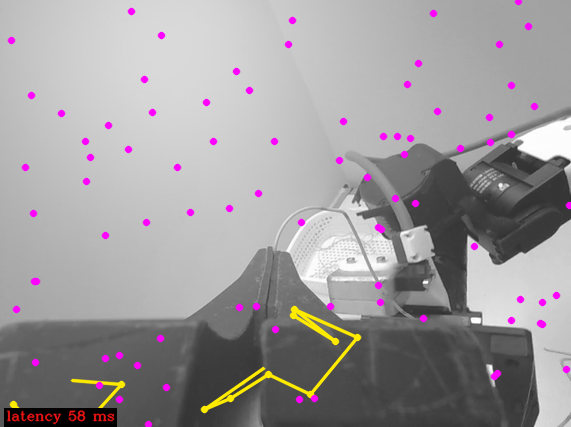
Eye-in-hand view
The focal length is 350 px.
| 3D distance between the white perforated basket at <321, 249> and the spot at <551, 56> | 644 millimetres |
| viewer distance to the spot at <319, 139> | 1061 millimetres |
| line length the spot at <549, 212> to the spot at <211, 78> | 682 millimetres |
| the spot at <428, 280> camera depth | 207 millimetres |
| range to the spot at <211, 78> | 757 millimetres |
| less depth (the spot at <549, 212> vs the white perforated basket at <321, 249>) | The spot at <549, 212> |
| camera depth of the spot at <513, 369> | 209 millimetres |
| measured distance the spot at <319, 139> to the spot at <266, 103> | 235 millimetres |
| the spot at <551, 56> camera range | 653 millimetres |
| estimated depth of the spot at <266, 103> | 887 millimetres |
